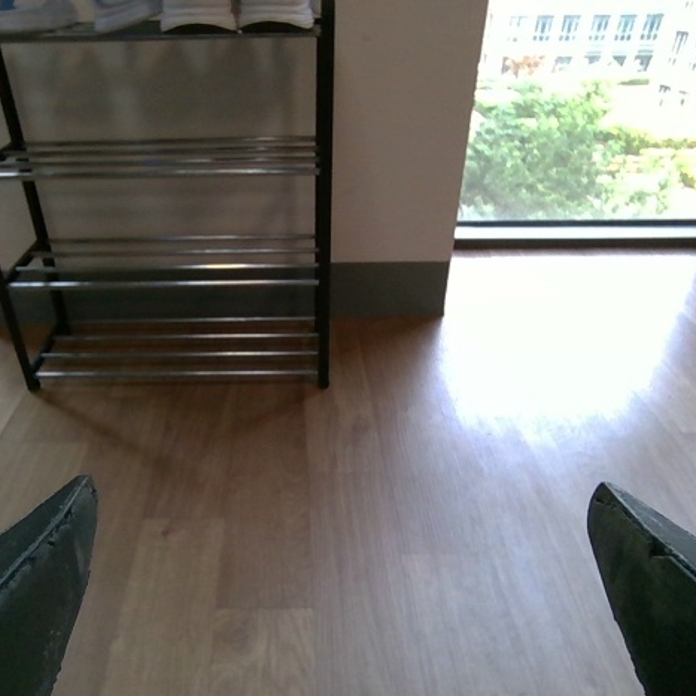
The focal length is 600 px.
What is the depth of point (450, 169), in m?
1.040
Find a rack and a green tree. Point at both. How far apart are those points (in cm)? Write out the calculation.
Rack: at (280, 343), depth ≈ 113.0 cm
Green tree: at (544, 160), depth ≈ 139.8 cm
Gap in the image plane ≈ 76.2 cm
Depth gap = 139.8 - 113.0 = 26.8 cm
Distance = √(gap in the image plane² + depth gap²) = √(76.2² + 26.8²) = 80.8 cm
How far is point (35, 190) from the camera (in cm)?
104.1
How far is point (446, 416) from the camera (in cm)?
93.8
